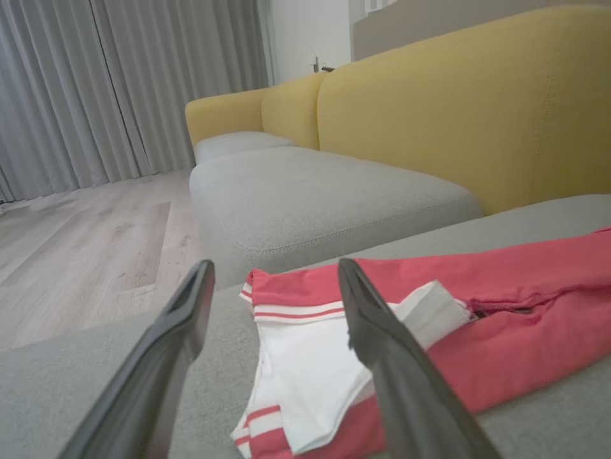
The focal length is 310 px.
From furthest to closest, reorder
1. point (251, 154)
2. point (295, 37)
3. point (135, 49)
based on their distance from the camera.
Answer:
point (135, 49)
point (295, 37)
point (251, 154)

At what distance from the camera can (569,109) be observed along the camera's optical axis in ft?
1.99

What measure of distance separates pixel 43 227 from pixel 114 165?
140.5cm

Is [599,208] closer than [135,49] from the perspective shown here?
Yes

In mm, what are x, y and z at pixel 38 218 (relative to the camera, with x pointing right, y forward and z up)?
(-2032, 2141, 86)

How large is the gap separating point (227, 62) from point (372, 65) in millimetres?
2610

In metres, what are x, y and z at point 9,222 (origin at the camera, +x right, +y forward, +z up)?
(-2.281, 2.131, 0.059)

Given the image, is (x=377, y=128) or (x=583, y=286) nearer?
(x=583, y=286)

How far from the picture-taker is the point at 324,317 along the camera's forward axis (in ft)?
0.82

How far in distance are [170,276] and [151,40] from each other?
2.84m

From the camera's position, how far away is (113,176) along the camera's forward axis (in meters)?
3.15

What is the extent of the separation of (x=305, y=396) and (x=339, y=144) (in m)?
1.31

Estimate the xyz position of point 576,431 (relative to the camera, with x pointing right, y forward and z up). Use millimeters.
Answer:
(147, 169, -110)

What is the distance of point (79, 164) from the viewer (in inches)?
118.38

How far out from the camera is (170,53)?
2995mm

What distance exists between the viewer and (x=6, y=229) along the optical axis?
198.0 centimetres

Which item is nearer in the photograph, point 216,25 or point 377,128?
point 377,128

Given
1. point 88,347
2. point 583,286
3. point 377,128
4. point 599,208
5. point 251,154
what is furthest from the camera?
point 251,154

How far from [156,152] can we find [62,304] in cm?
256.7

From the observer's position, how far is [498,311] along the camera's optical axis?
0.810 ft

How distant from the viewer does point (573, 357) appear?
0.669 feet

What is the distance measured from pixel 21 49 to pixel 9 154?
3.246 ft

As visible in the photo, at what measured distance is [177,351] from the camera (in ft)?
0.22
